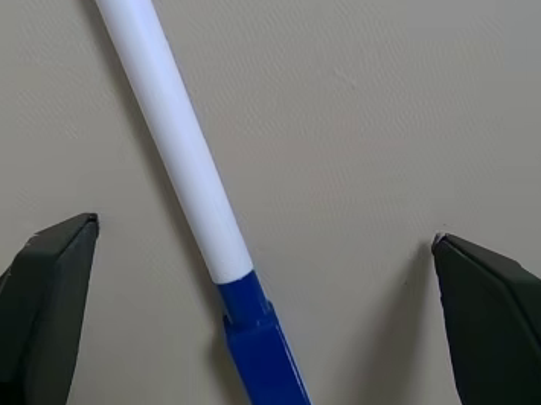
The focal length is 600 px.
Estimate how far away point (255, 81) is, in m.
0.138
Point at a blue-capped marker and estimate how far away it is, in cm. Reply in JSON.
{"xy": [189, 175], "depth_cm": 13.5}
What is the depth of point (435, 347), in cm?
15.5
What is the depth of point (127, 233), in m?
0.145
